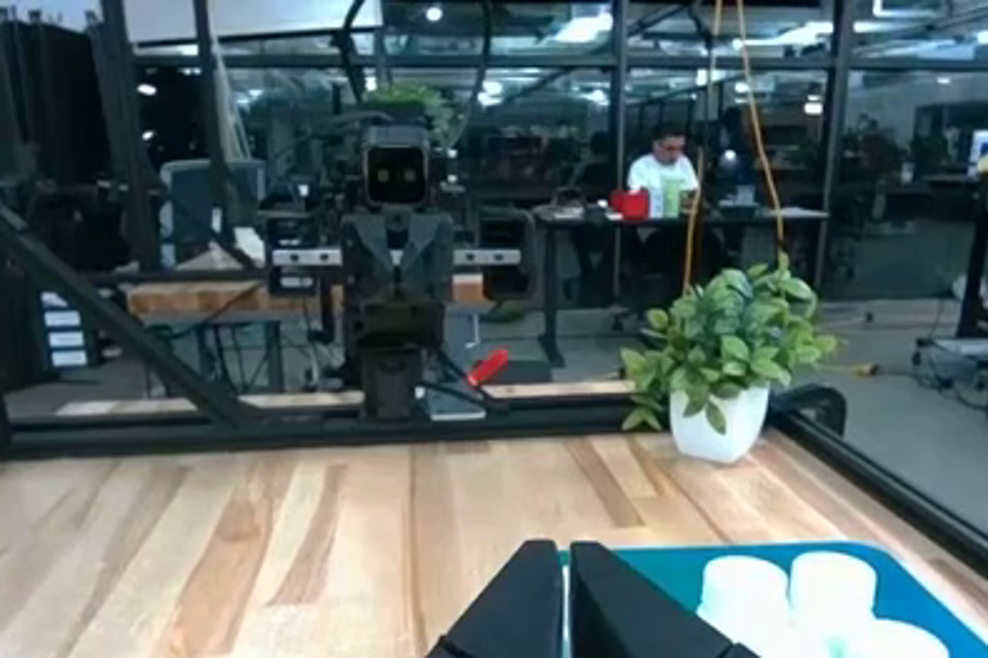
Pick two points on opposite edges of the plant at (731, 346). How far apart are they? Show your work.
Physical size ≈ 16.7 cm
Endpoints: (634, 399), (815, 302)
Apparent size = √((815 − 634)² + (399 − 302)²) = 205 px
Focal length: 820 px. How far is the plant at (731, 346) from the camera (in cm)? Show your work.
Depth = focal length × physical size ÷ apparent size = 820 × 16.7 ÷ 205 = 66.8 cm
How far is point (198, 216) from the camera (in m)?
2.533
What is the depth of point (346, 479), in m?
0.679
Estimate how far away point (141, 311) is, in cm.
165.7
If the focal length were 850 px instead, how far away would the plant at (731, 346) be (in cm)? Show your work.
Depth = focal length × physical size ÷ apparent size = 850 × 16.7 ÷ 205 = 69.2 cm
